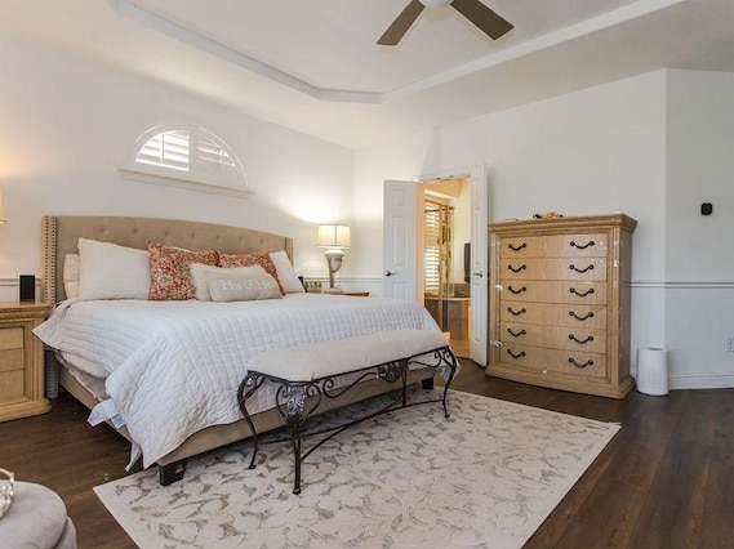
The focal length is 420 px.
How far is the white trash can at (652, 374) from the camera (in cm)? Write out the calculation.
Endpoints: (651, 347), (653, 396)
Actual span ≈ 38.2 cm
Span in pixels = √((653 − 651)² + (396 − 347)²) = 49 px
Distance from the camera = focal length × actual span / span in pixels = 420 × 38.2 / 49 = 327.4 cm
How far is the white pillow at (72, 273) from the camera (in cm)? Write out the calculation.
Endpoints: (71, 253), (70, 299)
Actual span ≈ 32.9 cm
Span in pixels = √((71 − 70)² + (299 − 253)²) = 46 px
Distance from the camera = focal length × actual span / span in pixels = 420 × 32.9 / 46 = 300.4 cm
